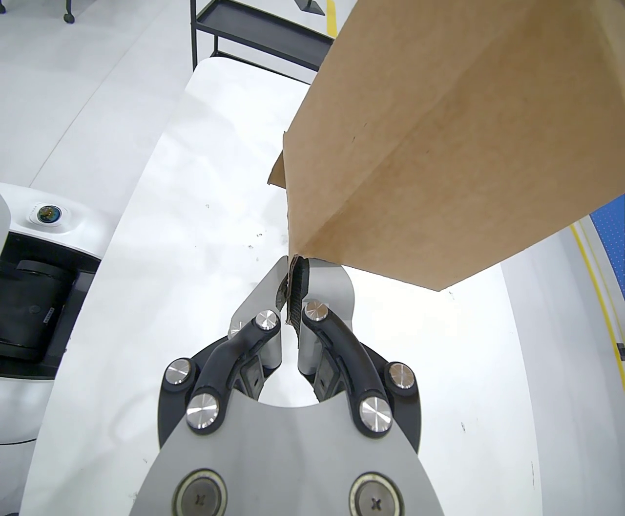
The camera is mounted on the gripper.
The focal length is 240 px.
> What is the depth value of the surface at (228, 287)?
A: 27.4 centimetres
B: 6.0 centimetres
C: 16.6 centimetres
D: 10.0 centimetres
A
> Judging from the image, how far is the surface at (95, 54) from the surface at (418, 296)?
A: 178.4 centimetres
B: 1173.4 centimetres
C: 334.3 centimetres
D: 626.3 centimetres
A
> Find the depth of the surface at (483, 202).
A: 4.0 centimetres
B: 1.2 centimetres
C: 7.2 centimetres
D: 2.2 centimetres
C
> What is the Euclidean distance between the surface at (65, 58) and the surface at (483, 202)?
A: 181.3 centimetres
B: 100.7 centimetres
C: 587.4 centimetres
D: 326.4 centimetres
A
> How far does the camera sit from the surface at (65, 58)?
A: 103.5 centimetres
B: 49.9 centimetres
A
> Please report the distance between the lens and the surface at (124, 499).
A: 8.8 centimetres
B: 18.3 centimetres
C: 12.7 centimetres
D: 26.4 centimetres
B
> Please compute the straight-line distance between the surface at (243, 38) and the surface at (228, 287).
A: 73.8 centimetres
B: 120.7 centimetres
B
> Is the surface at (418, 296) at a shallower depth than the surface at (243, 38)?
A: Yes
B: No
A
